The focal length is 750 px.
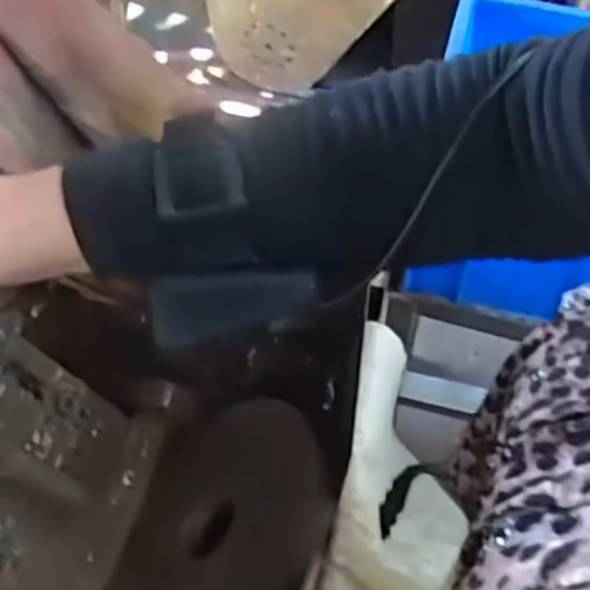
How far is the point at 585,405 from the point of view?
22.5 centimetres

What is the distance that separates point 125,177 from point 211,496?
1.041 feet

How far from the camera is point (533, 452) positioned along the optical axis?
0.23m

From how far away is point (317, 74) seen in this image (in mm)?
1616

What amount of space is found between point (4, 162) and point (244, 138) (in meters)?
0.22

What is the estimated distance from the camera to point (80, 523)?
20.03 inches

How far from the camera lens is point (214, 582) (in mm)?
494

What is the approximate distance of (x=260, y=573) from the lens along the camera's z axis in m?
0.48

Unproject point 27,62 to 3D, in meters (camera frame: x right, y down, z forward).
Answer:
(-0.165, -0.146, 0.490)

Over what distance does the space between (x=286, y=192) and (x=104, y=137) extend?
0.818 ft

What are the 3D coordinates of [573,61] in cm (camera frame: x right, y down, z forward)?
(10.5, -8.7, 27.4)

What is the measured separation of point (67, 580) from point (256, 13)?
1210 millimetres

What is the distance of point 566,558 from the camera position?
0.20m

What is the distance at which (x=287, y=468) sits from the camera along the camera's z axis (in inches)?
20.13

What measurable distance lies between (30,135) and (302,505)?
11.49 inches

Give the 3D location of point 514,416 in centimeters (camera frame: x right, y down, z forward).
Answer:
(7.6, 4.2, 25.1)

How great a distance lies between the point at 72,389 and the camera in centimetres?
53.3
